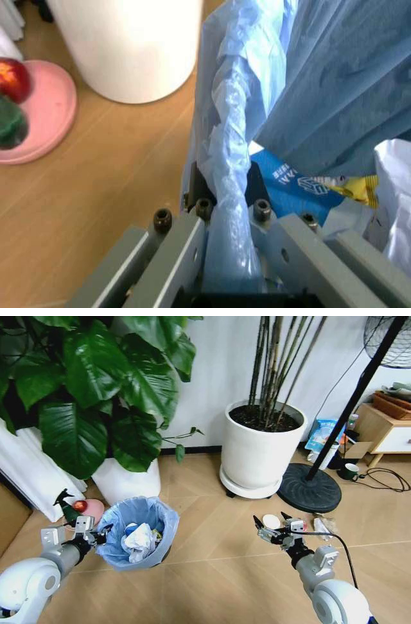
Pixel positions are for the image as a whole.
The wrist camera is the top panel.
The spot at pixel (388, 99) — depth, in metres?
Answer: approximately 0.174 metres
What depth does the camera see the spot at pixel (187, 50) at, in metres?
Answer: approximately 0.460 metres
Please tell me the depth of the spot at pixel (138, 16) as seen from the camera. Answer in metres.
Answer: approximately 0.366 metres
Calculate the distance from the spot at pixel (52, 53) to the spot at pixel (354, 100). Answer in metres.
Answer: approximately 0.675 metres
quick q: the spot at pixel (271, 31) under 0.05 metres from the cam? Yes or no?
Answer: no
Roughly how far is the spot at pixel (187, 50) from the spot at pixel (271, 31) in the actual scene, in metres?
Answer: approximately 0.376 metres
